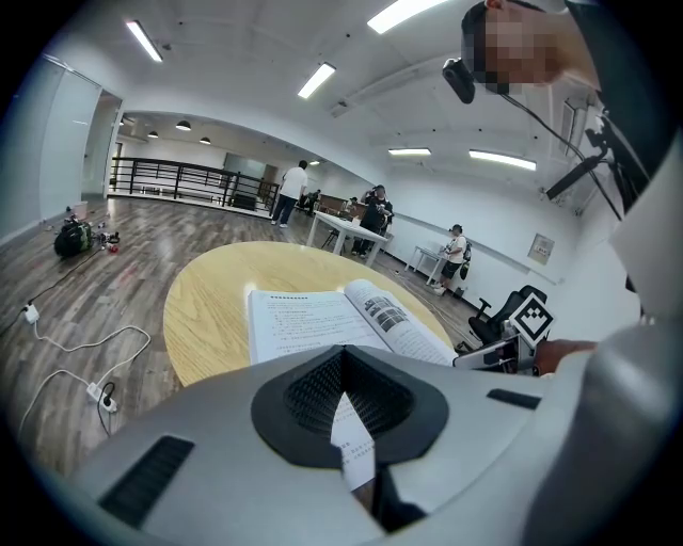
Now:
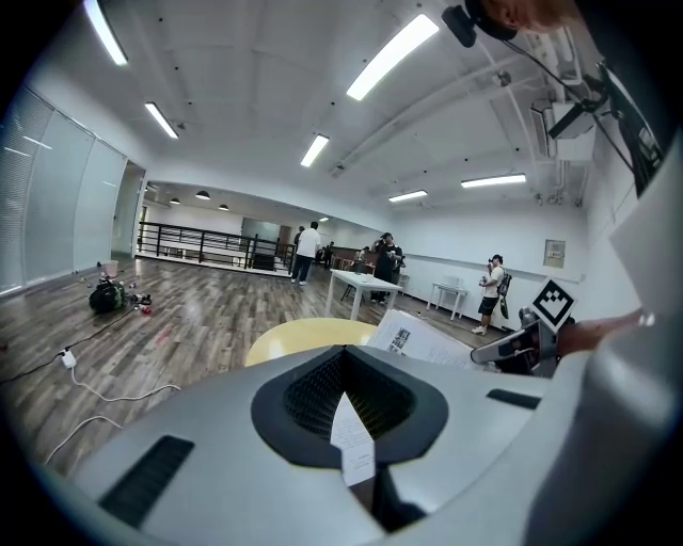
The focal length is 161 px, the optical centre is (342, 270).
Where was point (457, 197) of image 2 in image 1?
[461, 166]
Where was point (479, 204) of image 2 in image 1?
[481, 179]
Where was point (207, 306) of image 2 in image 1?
[178, 242]
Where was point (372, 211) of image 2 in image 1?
[369, 161]
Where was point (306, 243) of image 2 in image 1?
[292, 183]
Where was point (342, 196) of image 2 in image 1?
[338, 139]
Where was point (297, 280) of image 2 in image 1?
[277, 223]
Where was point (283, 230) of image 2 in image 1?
[268, 170]
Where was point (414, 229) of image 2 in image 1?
[409, 189]
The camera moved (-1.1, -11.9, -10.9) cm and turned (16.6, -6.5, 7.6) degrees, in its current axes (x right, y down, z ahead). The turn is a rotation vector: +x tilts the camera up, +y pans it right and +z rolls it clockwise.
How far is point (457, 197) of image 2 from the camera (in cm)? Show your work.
In image 1: (461, 166)
Lens distortion: too large to triangulate
Estimated depth ≈ 379.1 cm
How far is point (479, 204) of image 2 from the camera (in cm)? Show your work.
In image 1: (481, 179)
Lens distortion: too large to triangulate
Estimated depth ≈ 341.2 cm
